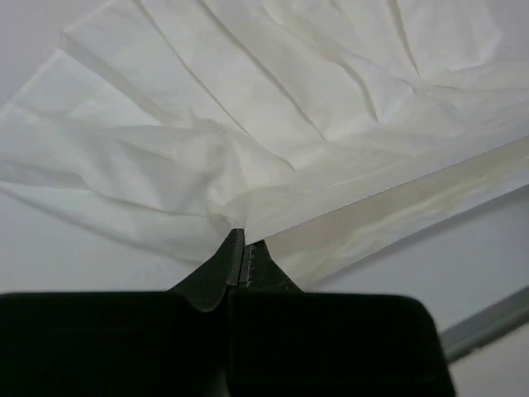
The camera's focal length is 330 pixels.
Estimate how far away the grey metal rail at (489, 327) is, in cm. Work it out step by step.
Physical size ≈ 3.3 cm
Edges: (481, 311), (496, 339)
Size in pixels = √((496 - 481)² + (339 - 311)²) = 32 px
Depth = focal length · physical size / size in pixels = 330 · 3.3 / 32 = 34.0 cm
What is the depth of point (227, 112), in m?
0.309
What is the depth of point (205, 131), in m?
0.303
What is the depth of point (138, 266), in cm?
30.6
